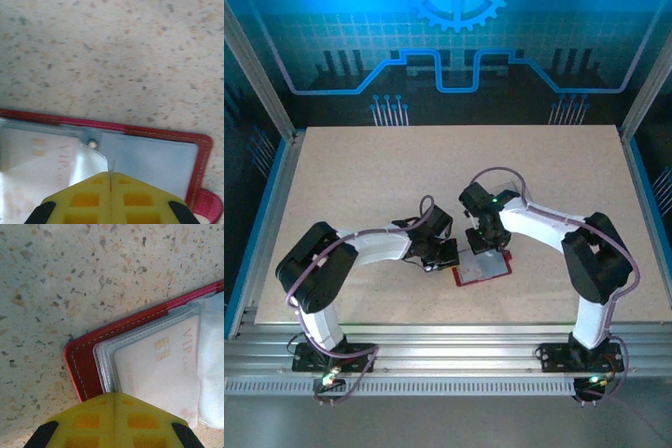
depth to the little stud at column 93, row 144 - 11.8 cm
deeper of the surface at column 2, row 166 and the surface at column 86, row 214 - the surface at column 2, row 166
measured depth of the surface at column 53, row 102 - 11.8 cm
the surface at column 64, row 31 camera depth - 10.6 cm
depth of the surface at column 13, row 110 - 12.0 cm
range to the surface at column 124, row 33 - 10.5 cm
